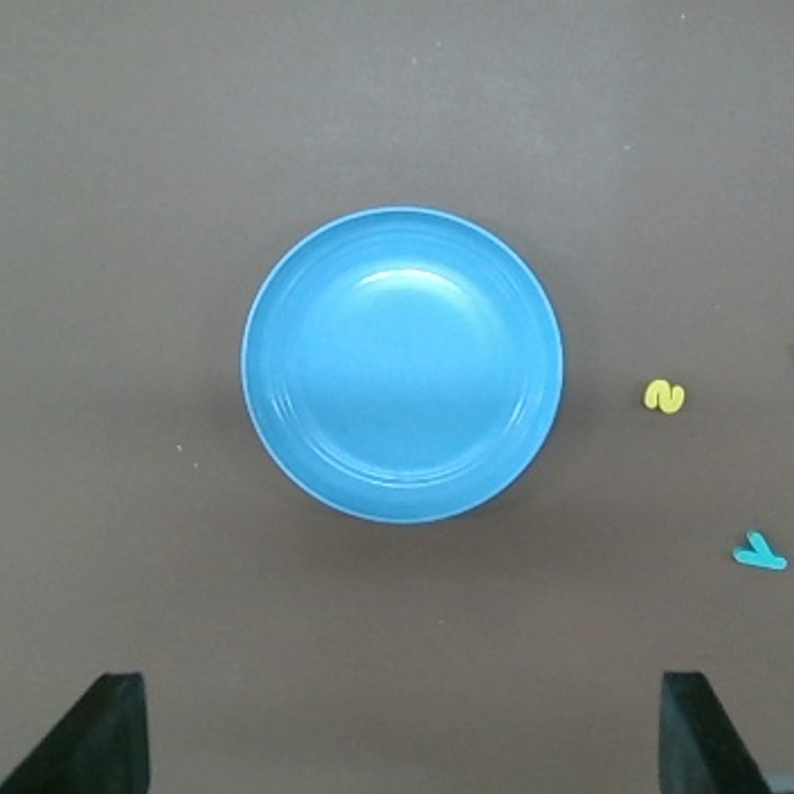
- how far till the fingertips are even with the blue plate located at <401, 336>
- 39.6 cm
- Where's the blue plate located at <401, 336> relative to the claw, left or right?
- left
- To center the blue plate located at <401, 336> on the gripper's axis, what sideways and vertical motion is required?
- left by 2.8 cm, up by 4.5 cm
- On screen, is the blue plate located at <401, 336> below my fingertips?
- no
